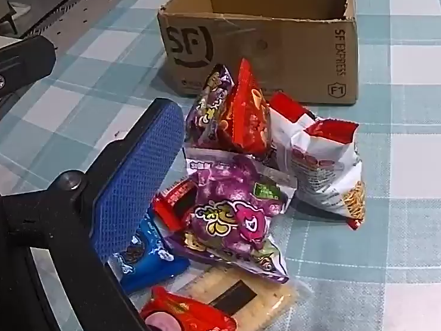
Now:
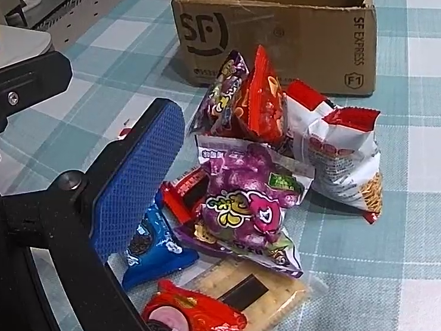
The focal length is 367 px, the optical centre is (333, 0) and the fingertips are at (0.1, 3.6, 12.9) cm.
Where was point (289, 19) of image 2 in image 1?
[272, 32]
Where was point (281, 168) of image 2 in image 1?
[265, 178]
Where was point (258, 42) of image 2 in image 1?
[242, 55]
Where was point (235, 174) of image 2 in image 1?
[221, 185]
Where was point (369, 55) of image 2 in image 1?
[351, 66]
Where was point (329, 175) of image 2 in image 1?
[312, 184]
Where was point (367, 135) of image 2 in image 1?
[347, 147]
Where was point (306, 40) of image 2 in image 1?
[289, 52]
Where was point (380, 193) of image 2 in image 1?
[362, 200]
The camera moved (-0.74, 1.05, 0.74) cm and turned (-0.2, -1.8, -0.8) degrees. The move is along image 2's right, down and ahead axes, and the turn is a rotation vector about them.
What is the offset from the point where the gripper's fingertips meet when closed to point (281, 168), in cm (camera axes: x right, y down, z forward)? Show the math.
Same point in image 1: (265, 178)
Lens distortion: too large to triangulate
Depth ≈ 25.1 cm
Right of the camera ≈ -3.9 cm
Down from the camera ≈ 12.5 cm
From the fingertips = (right, down, depth) - fingertips = (-3.9, 12.5, 25.1) - (0.1, 3.6, 12.9) = (-4.0, 8.9, 12.2) cm
Between the fingers? no
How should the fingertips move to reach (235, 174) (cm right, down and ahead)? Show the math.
Same point in image 1: (221, 185)
Lens distortion: too large to triangulate
Depth ≈ 23.7 cm
Right of the camera ≈ -7.1 cm
Down from the camera ≈ 12.6 cm
From the fingertips = (right, down, depth) - fingertips = (-7.1, 12.6, 23.7) - (0.1, 3.6, 12.9) = (-7.2, 9.0, 10.8) cm
Between the fingers? no
